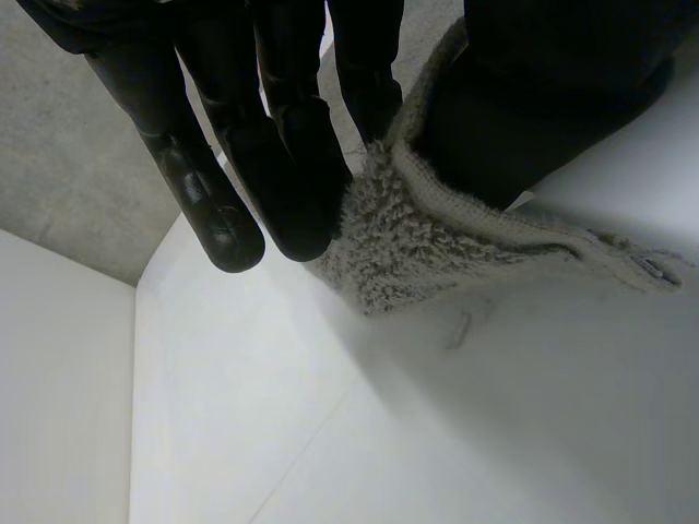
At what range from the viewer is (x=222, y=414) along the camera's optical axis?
0.265 meters

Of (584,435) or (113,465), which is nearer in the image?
(584,435)

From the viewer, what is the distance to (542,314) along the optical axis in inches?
5.50

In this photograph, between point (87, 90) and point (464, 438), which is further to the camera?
point (87, 90)

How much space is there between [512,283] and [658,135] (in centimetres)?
6.5

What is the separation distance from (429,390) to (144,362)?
14.91 inches

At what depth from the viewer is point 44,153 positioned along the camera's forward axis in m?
0.559

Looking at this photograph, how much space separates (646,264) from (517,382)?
0.050m

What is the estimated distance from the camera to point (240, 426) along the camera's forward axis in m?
0.242

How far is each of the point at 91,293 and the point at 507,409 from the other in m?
0.580

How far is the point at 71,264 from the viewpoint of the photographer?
0.592 m

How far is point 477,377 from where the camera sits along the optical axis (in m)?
0.146

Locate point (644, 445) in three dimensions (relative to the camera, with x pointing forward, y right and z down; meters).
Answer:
(0.104, 0.072, 0.044)

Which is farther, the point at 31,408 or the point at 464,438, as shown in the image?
the point at 31,408

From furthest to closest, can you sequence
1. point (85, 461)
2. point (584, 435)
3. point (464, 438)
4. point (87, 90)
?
point (87, 90), point (85, 461), point (464, 438), point (584, 435)

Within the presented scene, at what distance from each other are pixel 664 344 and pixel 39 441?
1.329 feet

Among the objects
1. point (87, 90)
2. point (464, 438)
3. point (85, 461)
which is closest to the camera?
point (464, 438)

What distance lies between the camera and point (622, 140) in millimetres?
143

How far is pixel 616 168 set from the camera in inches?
5.51

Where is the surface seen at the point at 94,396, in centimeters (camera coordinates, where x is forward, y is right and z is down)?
(40.0, -24.1, 12.4)

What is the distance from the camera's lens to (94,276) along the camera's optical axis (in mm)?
605

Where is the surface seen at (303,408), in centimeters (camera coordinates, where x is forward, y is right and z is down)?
(20.7, -2.3, 6.9)

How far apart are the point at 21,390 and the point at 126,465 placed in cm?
11.1
